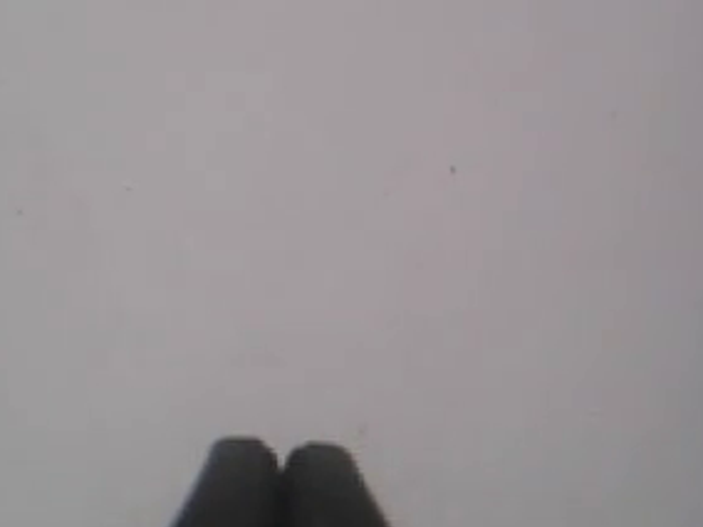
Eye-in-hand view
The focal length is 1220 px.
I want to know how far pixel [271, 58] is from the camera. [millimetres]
358 mm

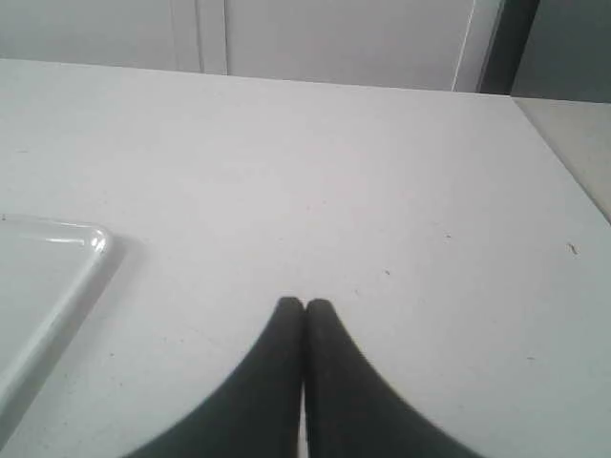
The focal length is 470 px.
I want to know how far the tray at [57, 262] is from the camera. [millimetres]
366 mm

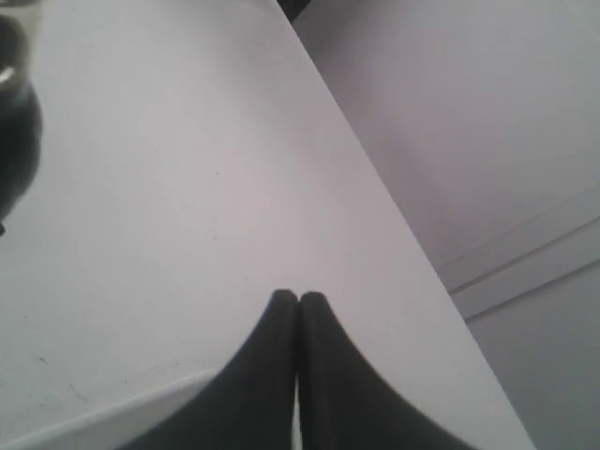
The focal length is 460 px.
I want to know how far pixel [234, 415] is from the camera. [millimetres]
65 mm

